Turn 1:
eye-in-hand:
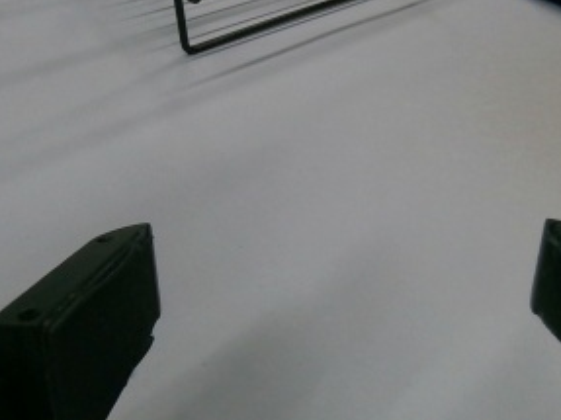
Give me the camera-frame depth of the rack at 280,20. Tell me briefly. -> Roughly 26.9 cm from the viewpoint.
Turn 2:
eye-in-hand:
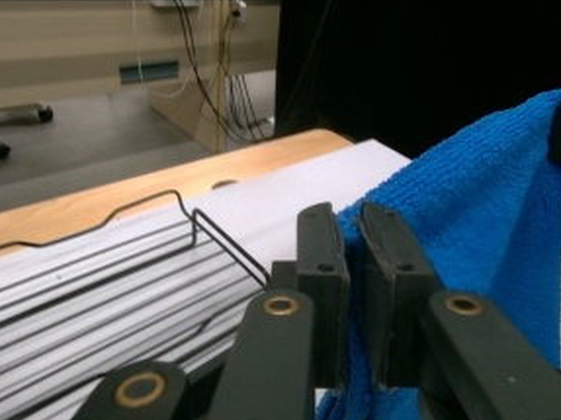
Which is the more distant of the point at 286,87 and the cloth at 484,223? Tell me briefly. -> The point at 286,87, I'd say.
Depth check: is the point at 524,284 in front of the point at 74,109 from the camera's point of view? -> Yes.
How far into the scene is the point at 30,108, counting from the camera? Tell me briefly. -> The point at 30,108 sits about 188.6 cm away.
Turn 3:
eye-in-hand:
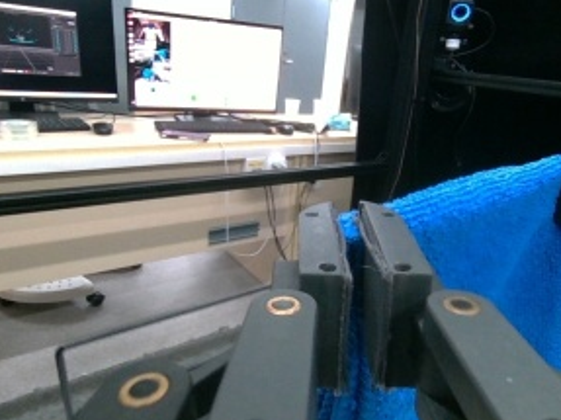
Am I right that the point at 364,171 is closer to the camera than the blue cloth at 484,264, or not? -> No.
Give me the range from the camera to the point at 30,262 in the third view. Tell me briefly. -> 129.0 cm.
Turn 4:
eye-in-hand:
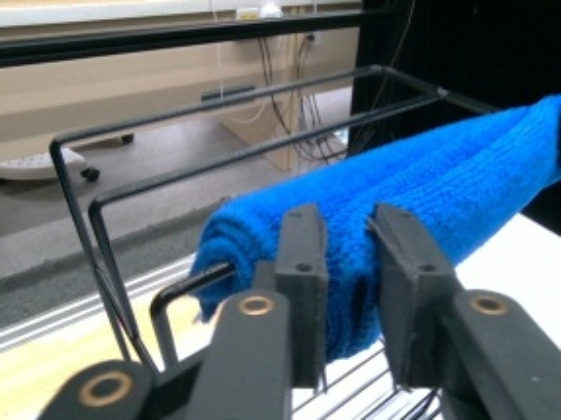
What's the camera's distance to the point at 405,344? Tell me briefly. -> Roughly 7.5 cm.
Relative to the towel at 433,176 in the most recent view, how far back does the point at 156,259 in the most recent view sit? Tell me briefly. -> 127.0 cm.
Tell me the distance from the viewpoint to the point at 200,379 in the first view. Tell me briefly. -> It's about 13.4 cm away.
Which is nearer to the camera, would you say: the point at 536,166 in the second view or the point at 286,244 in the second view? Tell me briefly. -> The point at 536,166 in the second view is closer.
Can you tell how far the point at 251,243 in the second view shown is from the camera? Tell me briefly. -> 42.7 cm.
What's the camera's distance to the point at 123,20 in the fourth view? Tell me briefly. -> Roughly 117.7 cm.
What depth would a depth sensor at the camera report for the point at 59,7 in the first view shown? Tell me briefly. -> 26.3 cm from the camera.
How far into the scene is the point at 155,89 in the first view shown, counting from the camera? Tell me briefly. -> Close to 22.1 cm.
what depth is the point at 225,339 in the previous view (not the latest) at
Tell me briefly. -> It's roughly 162.4 cm from the lens.
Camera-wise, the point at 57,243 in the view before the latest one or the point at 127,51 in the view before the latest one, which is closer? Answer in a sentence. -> The point at 57,243 in the view before the latest one is in front.
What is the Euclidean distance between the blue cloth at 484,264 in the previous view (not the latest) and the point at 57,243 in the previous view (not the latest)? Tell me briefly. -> Estimated: 138.6 cm.
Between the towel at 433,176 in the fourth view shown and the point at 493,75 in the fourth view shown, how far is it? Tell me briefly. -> It comes to 146.6 cm.
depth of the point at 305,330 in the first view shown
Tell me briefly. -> I'd say 14.5 cm.
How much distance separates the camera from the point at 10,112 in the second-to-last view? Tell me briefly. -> 152.6 cm.
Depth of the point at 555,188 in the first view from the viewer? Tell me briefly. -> Estimated at 19.5 cm.
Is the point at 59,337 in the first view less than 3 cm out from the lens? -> No.
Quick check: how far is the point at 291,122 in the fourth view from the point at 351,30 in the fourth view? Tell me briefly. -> ~42.1 cm
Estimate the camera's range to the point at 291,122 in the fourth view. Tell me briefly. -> About 172.4 cm from the camera.
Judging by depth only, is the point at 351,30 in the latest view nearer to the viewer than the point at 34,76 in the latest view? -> No.
